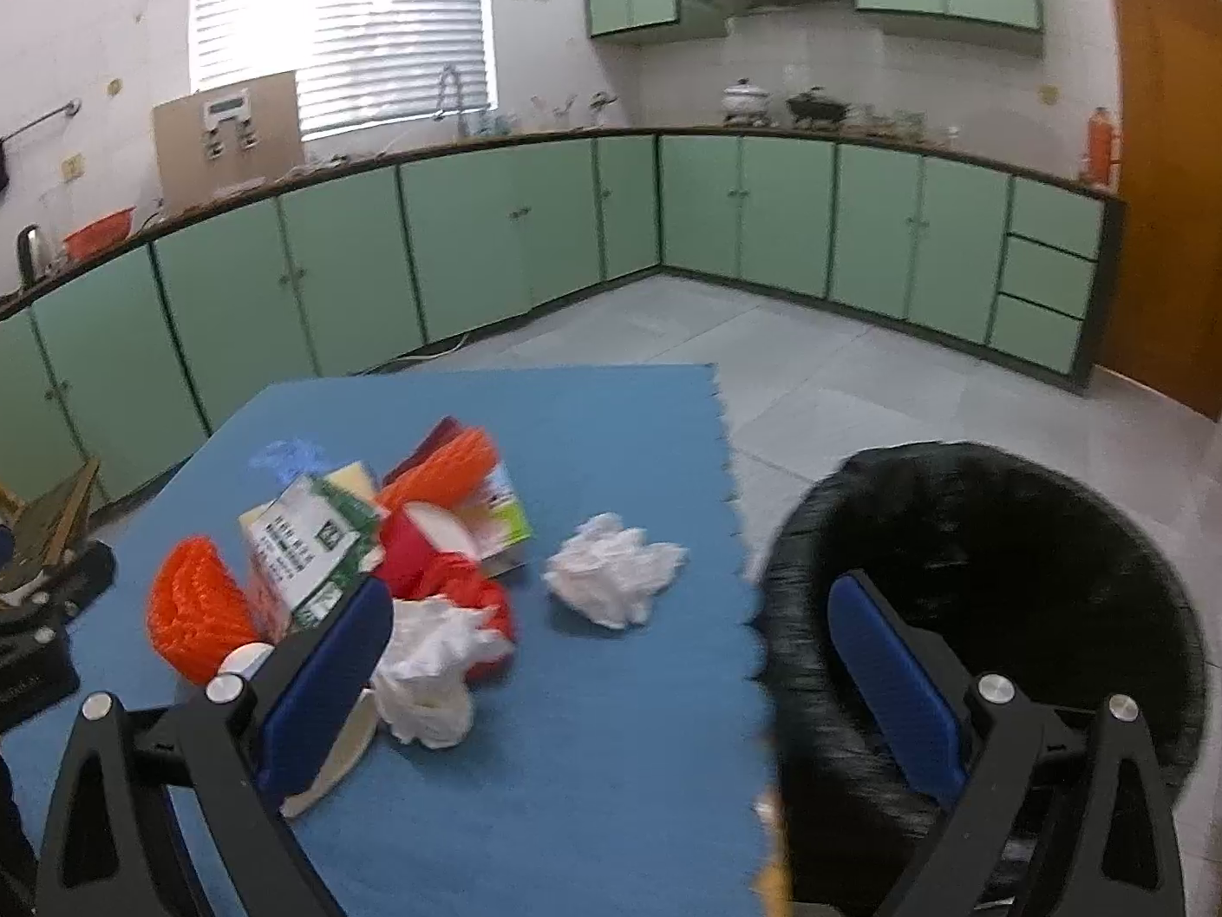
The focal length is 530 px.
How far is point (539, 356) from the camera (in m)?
1.854
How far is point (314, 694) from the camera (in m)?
0.071
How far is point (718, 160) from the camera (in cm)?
215.0
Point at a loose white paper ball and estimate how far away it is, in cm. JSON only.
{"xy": [615, 571], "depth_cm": 28.1}
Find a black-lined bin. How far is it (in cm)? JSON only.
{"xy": [992, 601], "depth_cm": 36.2}
